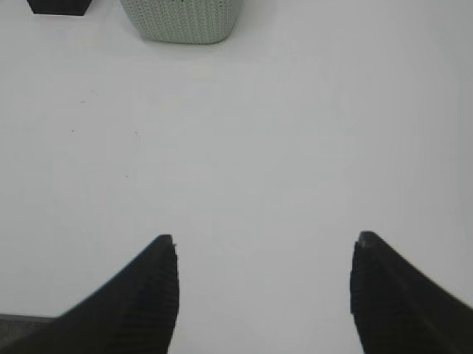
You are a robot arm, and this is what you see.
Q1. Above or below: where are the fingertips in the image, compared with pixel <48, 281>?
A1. above

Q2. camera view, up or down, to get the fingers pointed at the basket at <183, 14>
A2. up

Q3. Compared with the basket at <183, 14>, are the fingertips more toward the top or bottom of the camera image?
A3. bottom

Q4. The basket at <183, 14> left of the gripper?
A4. yes

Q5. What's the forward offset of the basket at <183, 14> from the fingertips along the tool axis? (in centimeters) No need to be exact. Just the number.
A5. 41

